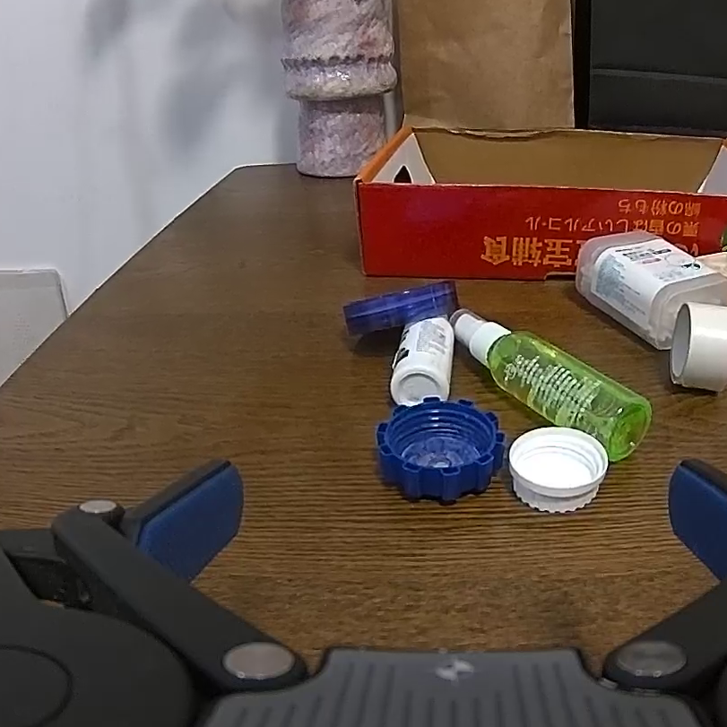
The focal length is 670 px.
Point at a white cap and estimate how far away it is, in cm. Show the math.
Pixel: (558, 464)
Endpoints: (510, 470), (606, 470)
Size in the image = 606 - 510 = 96 px
True size ~ 3.9 cm
Depth = focal length * true size / size in the image = 670 * 3.9 / 96 = 27.2 cm
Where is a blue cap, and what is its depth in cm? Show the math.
Pixel: (438, 448)
Endpoints: (378, 444), (503, 456)
Size in the image = sqrt((503 - 378)**2 + (456 - 444)**2) = 126 px
True size ~ 5.2 cm
Depth = focal length * true size / size in the image = 670 * 5.2 / 126 = 27.7 cm
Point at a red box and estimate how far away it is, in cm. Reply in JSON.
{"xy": [443, 202], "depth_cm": 45.2}
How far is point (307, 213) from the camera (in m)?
0.633
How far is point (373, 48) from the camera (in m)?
0.697
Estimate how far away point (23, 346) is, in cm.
97.0
